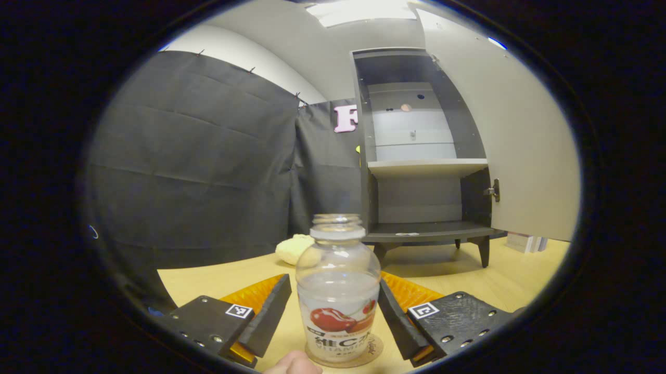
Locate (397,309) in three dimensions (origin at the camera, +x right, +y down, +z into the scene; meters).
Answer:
(0.041, 0.085, 0.072)

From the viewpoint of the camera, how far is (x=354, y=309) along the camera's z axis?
86mm

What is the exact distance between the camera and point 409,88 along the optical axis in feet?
2.38

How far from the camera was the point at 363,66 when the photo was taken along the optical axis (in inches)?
24.92

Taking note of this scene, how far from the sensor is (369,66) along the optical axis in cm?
62.9

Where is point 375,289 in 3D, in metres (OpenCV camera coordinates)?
(0.032, 0.084, 0.101)

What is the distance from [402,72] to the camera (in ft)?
2.09

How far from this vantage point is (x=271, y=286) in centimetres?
11.2

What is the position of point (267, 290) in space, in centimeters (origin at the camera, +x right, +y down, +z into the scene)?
(-5.1, 9.2, 10.3)

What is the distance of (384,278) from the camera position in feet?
0.40

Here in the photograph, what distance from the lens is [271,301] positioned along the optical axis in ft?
0.28

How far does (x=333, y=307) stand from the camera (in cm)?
8.4
